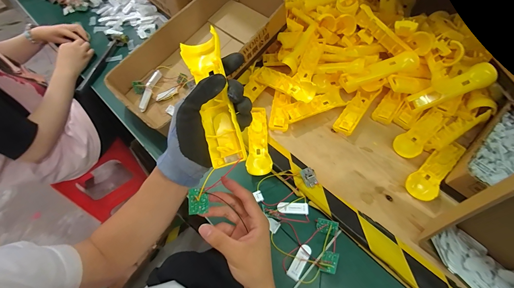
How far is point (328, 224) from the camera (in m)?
0.420
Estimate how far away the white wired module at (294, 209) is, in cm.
44.8
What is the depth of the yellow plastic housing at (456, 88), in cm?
50.7
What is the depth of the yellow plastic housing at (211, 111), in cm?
27.8
